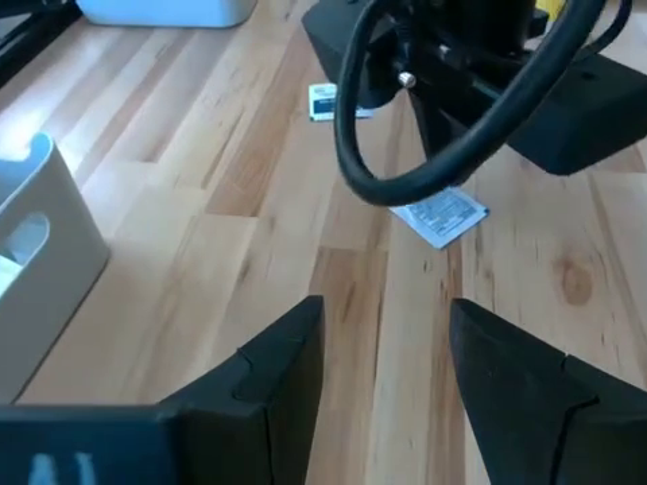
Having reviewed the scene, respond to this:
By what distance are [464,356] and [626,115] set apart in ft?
0.452

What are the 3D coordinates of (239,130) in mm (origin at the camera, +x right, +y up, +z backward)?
(-66, 90, -355)

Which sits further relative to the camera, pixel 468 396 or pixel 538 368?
pixel 468 396

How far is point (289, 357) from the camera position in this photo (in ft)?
0.239

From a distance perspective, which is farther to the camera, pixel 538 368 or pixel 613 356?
pixel 613 356

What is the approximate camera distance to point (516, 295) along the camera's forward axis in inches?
9.50

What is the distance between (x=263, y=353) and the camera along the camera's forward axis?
0.074 metres

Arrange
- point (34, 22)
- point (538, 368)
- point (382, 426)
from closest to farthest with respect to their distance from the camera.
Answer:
point (538, 368)
point (382, 426)
point (34, 22)

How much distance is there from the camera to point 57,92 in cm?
40.6

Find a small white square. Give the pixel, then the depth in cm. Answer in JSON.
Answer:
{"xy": [441, 214], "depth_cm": 28.3}

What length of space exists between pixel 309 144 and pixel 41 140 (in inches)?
6.72

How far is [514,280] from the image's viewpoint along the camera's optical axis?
0.248 metres

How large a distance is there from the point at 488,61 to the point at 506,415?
0.167m

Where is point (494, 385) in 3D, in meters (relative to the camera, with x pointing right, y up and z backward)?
(0.031, -0.026, -0.078)

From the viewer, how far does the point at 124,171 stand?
333mm

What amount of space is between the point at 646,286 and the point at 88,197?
365 millimetres

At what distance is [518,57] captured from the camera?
0.648 ft

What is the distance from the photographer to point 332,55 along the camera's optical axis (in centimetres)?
18.4
